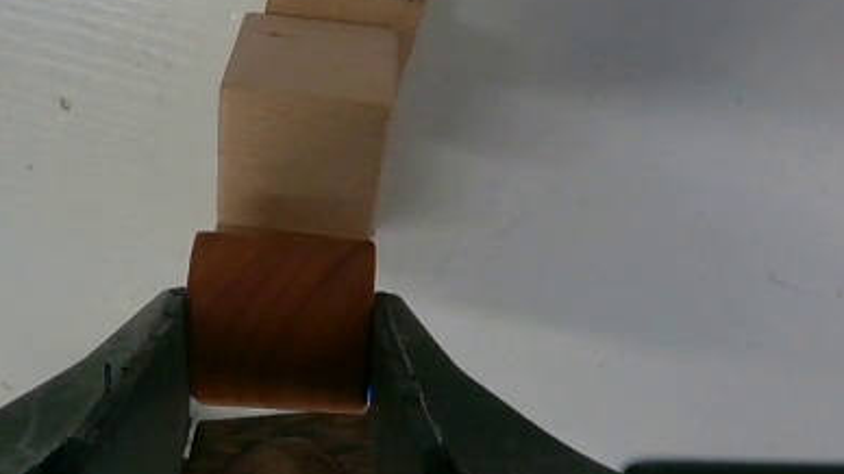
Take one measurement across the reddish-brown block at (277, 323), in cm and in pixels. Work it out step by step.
Actual size ~ 3.0 cm
Opposite edges: (271, 407), (284, 234)
Size in pixels = sqrt((284 - 271)**2 + (407 - 234)**2) = 173 px
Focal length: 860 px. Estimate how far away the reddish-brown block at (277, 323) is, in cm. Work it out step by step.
Distance = focal length * actual size / size in pixels = 860 * 3.0 / 173 = 14.9 cm
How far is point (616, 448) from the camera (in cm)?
26.0
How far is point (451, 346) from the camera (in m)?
0.24
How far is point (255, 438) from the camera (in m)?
0.26
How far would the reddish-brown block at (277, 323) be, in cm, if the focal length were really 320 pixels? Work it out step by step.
Distance = focal length * actual size / size in pixels = 320 * 3.0 / 173 = 5.5 cm
